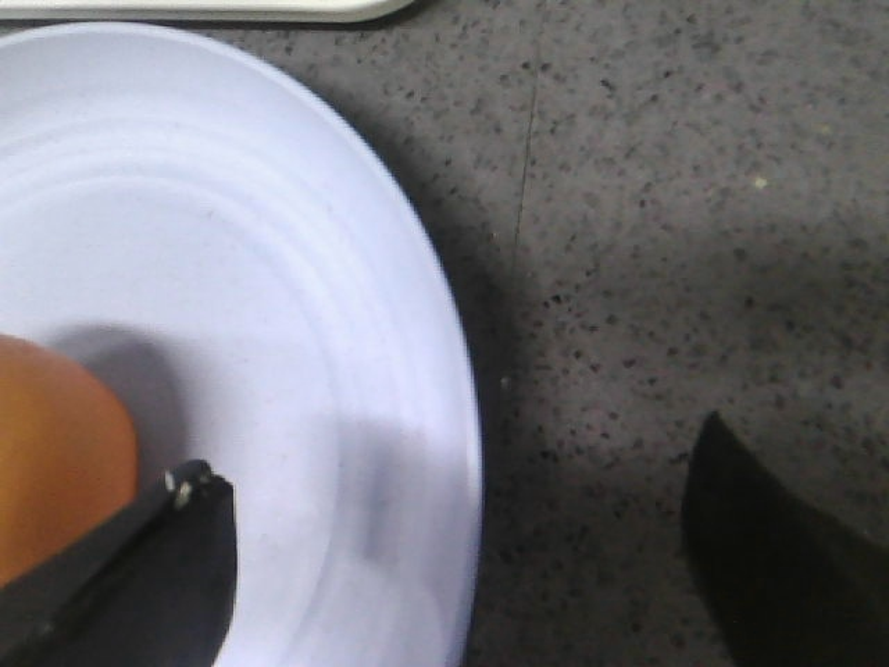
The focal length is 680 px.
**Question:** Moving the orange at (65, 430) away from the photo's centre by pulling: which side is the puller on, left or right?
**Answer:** Left.

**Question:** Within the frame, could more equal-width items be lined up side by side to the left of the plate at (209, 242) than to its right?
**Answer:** No.

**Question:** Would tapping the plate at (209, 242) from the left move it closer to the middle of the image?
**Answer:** Yes.

